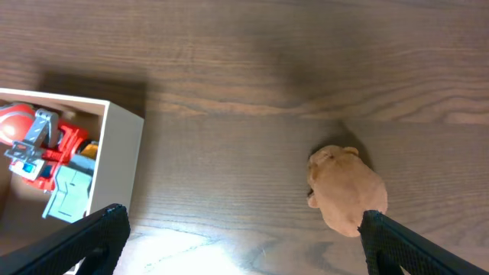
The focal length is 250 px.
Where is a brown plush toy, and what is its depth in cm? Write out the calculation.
Location: (347, 186)
Opposite edges: (319, 208), (368, 167)
Size in the image = sqrt((368 - 319)^2 + (208 - 167)^2) = 64 px
True size ≈ 7.7 cm
Depth = focal length * true size / size in the image = 250 * 7.7 / 64 = 30.1 cm
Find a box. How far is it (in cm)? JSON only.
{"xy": [112, 124], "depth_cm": 28.9}
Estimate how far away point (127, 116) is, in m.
0.32
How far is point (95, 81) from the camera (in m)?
0.39
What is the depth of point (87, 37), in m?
0.40
